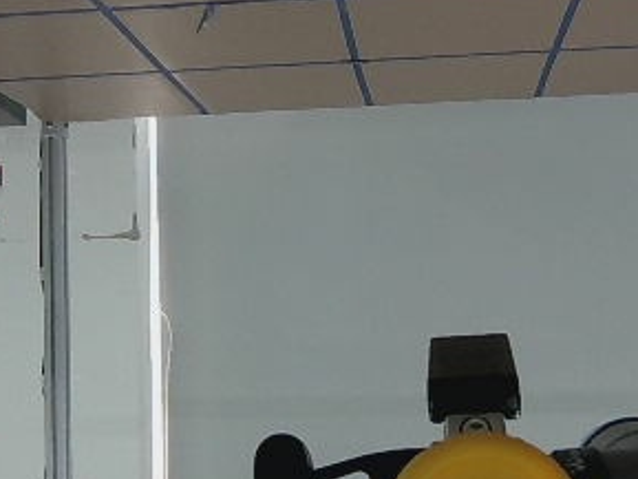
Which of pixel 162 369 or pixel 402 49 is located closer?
pixel 402 49

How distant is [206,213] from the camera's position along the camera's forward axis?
265.4 centimetres

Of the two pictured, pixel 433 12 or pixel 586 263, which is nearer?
pixel 433 12

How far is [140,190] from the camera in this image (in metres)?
2.662

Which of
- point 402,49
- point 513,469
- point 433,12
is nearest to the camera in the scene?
point 513,469

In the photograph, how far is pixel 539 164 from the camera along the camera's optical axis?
2.534 meters

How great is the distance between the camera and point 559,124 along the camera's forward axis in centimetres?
253.6

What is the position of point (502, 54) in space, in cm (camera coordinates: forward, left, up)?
(125.5, -22.2, 22.4)

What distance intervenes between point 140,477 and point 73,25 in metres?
1.725

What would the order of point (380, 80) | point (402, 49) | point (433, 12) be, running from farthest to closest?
1. point (380, 80)
2. point (402, 49)
3. point (433, 12)

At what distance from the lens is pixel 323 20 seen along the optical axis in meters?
1.109

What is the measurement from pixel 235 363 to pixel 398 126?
727 mm

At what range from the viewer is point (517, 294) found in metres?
2.514

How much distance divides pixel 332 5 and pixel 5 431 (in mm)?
1879

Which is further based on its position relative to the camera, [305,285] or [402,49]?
[305,285]

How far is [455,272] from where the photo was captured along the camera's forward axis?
2542 millimetres

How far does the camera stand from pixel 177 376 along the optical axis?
262.7 cm

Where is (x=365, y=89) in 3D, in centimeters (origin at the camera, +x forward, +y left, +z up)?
(140.7, -6.3, 20.3)

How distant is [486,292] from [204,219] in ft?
2.436

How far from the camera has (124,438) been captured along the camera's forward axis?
2.609 metres

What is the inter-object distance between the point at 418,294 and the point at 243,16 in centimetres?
154.6

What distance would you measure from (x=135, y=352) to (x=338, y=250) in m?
0.582

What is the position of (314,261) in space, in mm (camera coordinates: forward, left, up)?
(2598, 11, -56)
